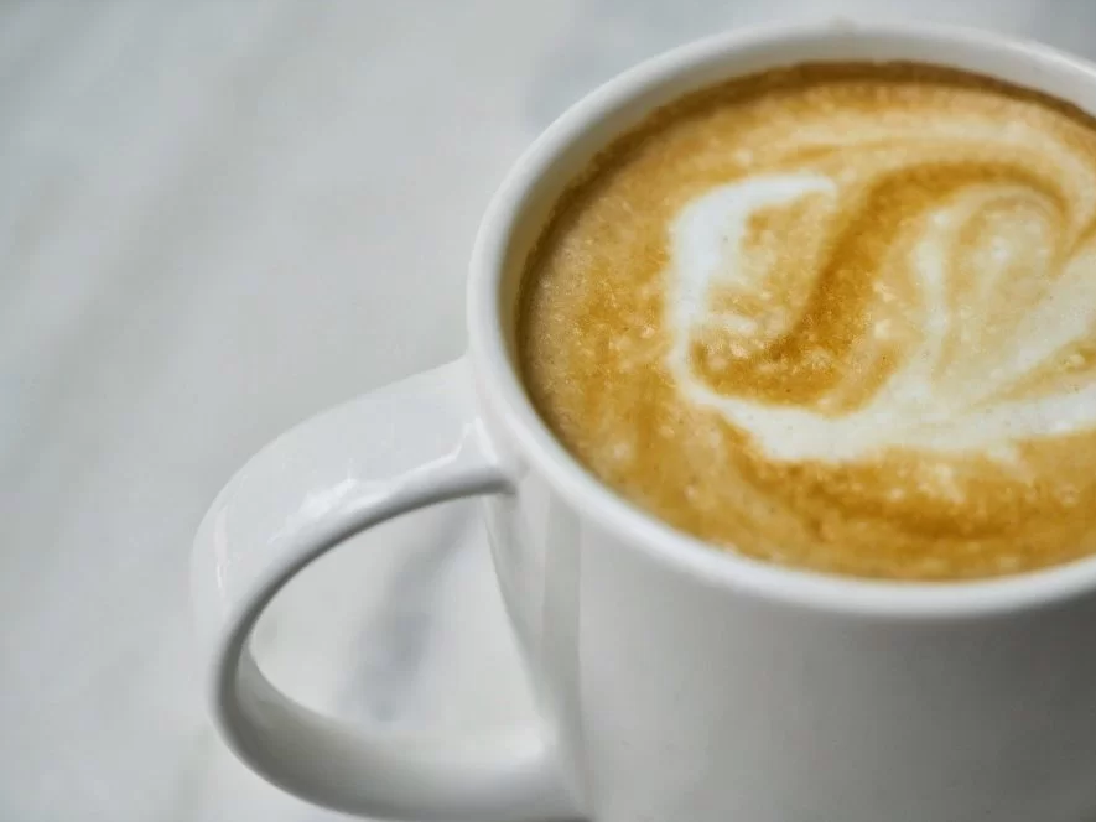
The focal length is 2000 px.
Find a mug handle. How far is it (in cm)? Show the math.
Location: (300, 530)
Opposite edges: (330, 411), (385, 816)
Size in the image = sqrt((385 - 330)^2 + (816 - 411)^2) = 409 px
Actual size ≈ 4.6 cm
Depth = focal length * actual size / size in the image = 2000 * 4.6 / 409 = 22.5 cm
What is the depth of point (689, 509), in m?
0.224
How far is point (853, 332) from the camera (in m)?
0.243
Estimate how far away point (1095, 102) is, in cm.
26.8
